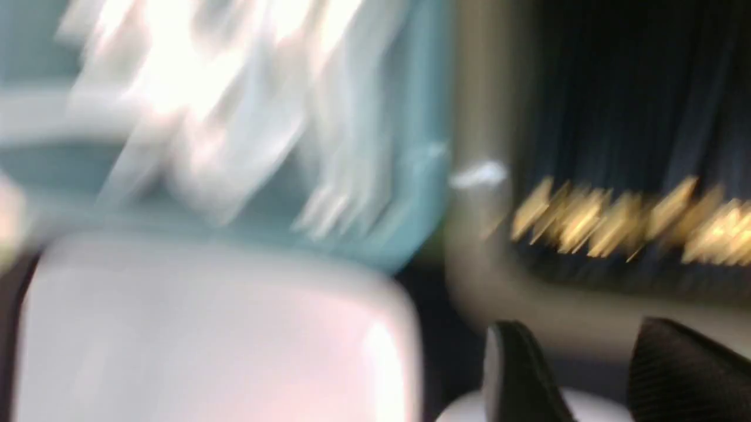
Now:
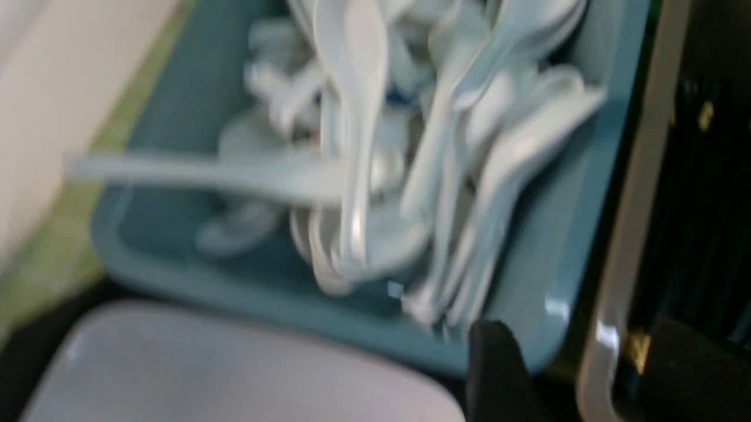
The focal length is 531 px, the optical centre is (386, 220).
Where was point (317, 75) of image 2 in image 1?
out of view
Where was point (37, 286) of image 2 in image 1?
out of view
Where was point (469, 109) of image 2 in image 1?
out of view
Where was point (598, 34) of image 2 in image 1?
out of view
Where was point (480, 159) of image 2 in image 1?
out of view
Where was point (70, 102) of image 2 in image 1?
out of view
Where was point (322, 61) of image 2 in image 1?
out of view
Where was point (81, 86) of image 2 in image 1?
out of view
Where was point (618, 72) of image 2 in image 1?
out of view
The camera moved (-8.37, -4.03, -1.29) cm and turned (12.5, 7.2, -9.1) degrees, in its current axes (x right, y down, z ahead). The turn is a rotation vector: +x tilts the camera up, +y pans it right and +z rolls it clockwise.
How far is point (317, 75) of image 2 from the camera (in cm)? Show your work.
Match in image 1: out of view, so can't triangulate
Depth by eye ≈ 26.7 cm
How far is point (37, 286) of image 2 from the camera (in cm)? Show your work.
Match in image 1: out of view, so can't triangulate
Depth by eye ≈ 32.3 cm
